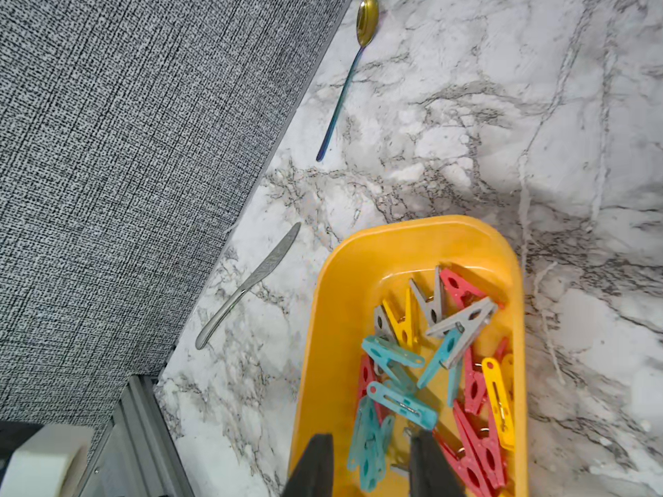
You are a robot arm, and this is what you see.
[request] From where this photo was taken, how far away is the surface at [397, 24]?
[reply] About 0.433 metres.
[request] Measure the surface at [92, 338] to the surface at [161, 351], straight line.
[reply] ~0.102 metres
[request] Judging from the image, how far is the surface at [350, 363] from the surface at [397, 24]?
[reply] Around 0.385 metres, point to point.
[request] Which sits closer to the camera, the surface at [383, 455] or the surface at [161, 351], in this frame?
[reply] The surface at [383, 455], it seems.
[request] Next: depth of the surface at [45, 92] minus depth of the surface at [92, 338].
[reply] Close to -0.117 metres.
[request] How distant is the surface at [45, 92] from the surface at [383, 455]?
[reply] 0.518 metres or so.
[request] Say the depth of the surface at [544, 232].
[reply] Roughly 0.245 metres from the viewpoint.
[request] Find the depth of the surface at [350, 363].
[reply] The camera is 0.303 metres from the surface at [350, 363].
